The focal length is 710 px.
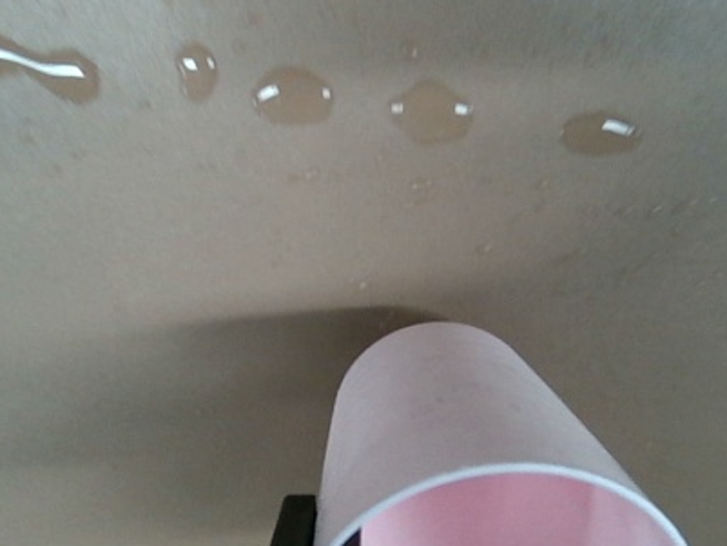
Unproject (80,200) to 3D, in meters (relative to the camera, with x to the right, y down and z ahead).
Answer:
(-0.078, -0.020, 0.193)

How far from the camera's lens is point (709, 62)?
0.189m

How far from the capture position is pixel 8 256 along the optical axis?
19.8cm

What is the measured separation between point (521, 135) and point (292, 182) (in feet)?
0.210

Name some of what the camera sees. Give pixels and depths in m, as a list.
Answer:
- cup (504, 499): 0.207 m

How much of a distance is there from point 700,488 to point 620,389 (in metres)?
0.054

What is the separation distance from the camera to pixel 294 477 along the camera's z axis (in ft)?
0.755

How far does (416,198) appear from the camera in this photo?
19.8 cm

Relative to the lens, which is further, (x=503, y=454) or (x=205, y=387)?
(x=205, y=387)

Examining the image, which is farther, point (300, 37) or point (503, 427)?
point (300, 37)

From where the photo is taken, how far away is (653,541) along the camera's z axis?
0.150 metres

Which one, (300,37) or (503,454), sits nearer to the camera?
(503,454)

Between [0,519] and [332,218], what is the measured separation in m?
0.151

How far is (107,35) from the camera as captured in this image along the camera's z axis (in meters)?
0.179

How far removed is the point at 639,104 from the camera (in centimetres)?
19.2

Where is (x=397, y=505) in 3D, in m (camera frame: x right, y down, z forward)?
(0.010, 0.068, 0.205)

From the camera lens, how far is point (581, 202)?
20.1cm

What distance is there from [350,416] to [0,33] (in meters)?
0.130
